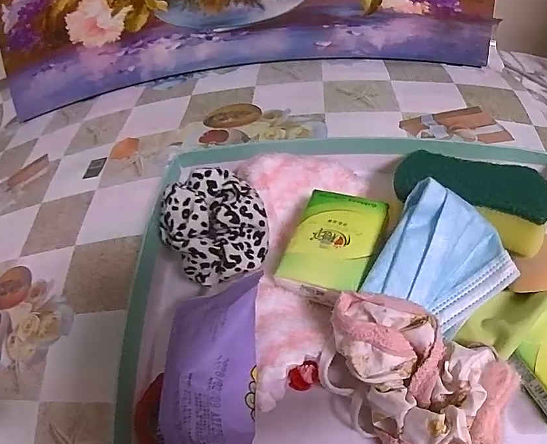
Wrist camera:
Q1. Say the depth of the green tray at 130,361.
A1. 20.0 centimeters.

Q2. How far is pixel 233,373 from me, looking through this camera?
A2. 16.4 centimeters.

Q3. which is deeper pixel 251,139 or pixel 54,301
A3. Pixel 251,139.

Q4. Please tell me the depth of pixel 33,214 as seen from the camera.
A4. 33.6 centimeters.

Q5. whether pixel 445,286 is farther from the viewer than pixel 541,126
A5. No.

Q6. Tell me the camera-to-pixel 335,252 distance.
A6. 20.8 centimeters.

